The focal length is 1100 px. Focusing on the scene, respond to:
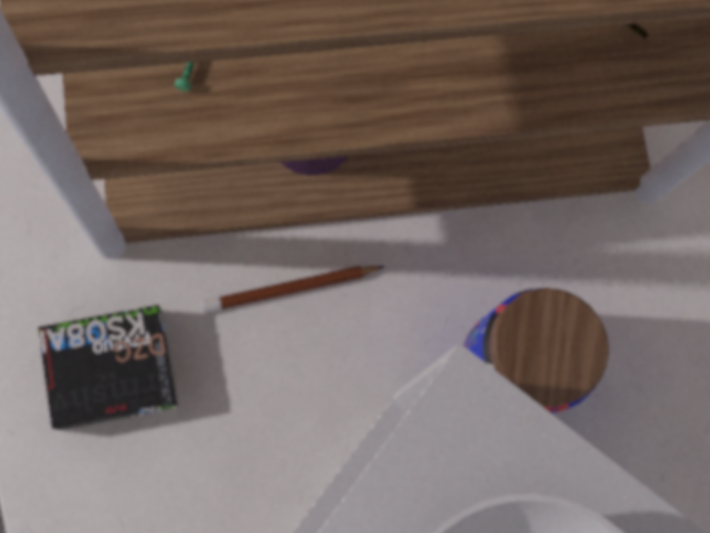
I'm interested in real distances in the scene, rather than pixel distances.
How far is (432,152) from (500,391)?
12.48 inches

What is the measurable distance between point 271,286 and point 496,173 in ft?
0.627

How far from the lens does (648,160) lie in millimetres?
848

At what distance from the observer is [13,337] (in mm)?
796

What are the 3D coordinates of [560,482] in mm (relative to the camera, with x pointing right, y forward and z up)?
(101, 549, -106)

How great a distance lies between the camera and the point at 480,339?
0.743 metres

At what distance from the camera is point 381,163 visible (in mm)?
830

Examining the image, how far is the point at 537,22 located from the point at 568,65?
18.3cm

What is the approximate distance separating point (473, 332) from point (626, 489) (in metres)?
0.252

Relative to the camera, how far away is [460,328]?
82.4 cm

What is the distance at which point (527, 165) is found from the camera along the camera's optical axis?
0.839 meters

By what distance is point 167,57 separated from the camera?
0.485 metres

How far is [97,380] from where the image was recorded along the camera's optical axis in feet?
2.514

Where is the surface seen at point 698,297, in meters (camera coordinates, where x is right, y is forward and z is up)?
(0.261, 0.844, -0.023)

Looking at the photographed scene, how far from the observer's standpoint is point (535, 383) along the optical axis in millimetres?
710

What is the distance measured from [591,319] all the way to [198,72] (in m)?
0.298

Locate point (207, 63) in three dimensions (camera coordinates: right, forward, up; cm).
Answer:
(-8.9, 65.7, 12.2)
